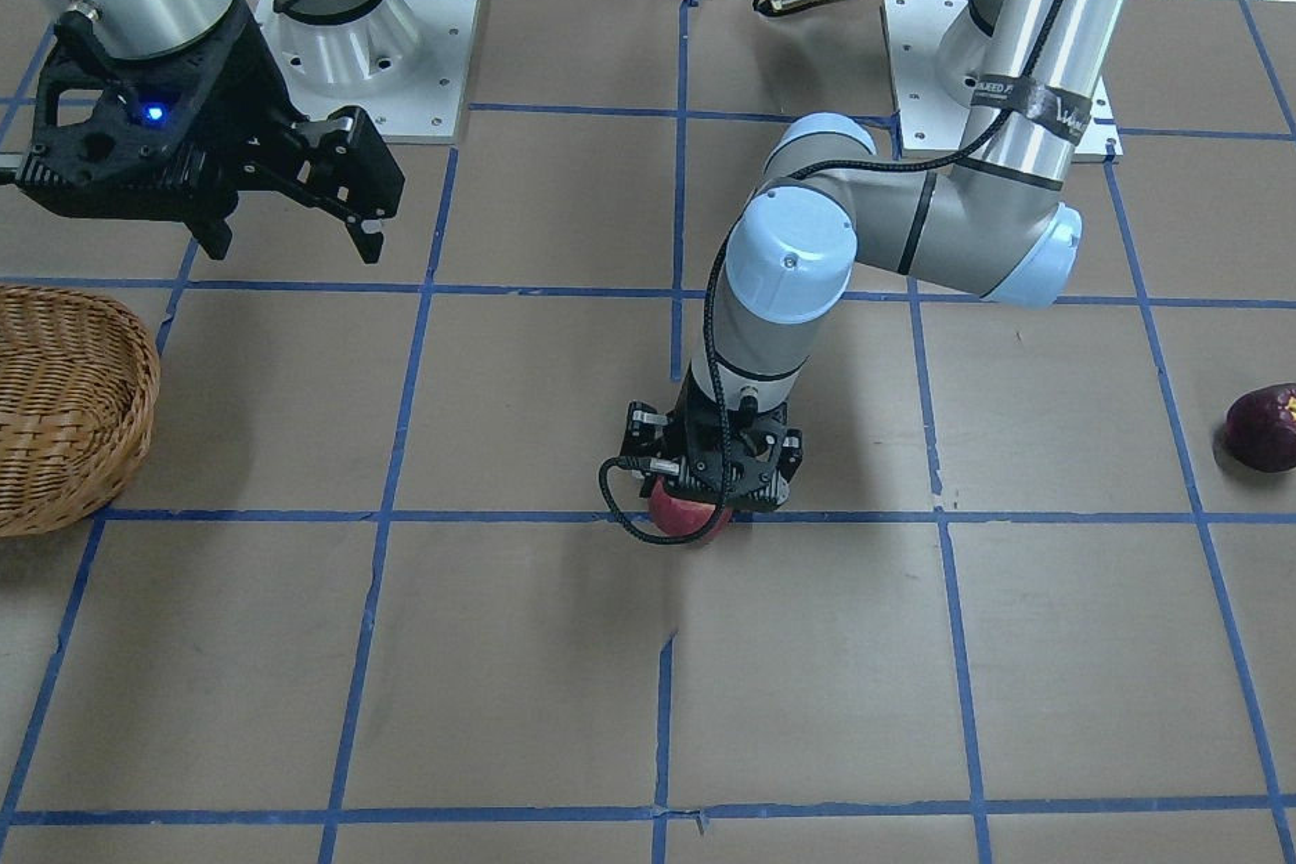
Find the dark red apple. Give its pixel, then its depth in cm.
(1269, 429), 85.0 cm
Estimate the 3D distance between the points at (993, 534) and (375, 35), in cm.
81.9
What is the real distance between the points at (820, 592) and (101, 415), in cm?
65.6
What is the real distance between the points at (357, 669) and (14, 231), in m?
0.603
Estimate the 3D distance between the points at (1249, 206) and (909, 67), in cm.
41.0
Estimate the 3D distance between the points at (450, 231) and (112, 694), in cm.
50.3
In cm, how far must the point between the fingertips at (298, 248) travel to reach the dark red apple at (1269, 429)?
78.8
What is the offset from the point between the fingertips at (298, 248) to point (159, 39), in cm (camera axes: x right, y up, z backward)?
2.1, 6.7, 16.9
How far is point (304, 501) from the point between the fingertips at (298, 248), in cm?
34.3
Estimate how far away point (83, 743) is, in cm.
73.7
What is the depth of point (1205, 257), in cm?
102.9
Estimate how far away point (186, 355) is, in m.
0.908
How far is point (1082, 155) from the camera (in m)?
1.086
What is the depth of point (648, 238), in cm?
100.2
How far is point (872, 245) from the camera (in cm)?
65.8
